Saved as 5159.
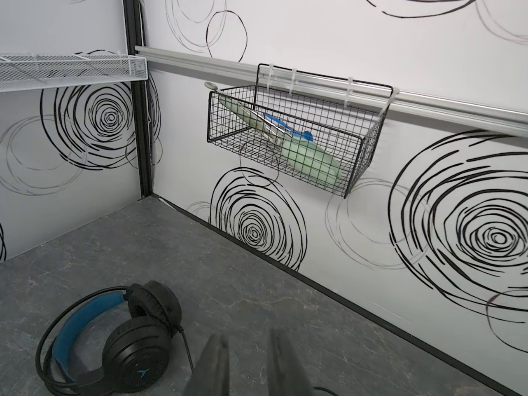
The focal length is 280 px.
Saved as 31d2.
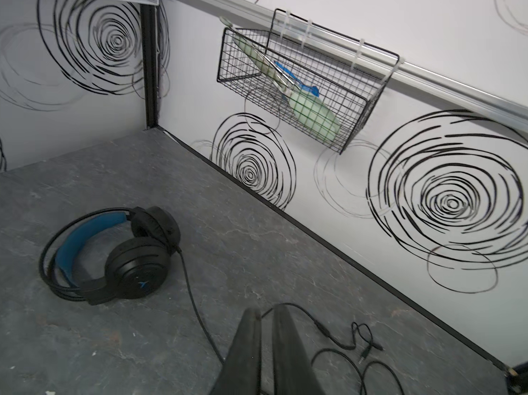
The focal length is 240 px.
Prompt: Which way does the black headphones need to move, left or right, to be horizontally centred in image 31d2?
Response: right

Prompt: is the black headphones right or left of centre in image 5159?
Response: left

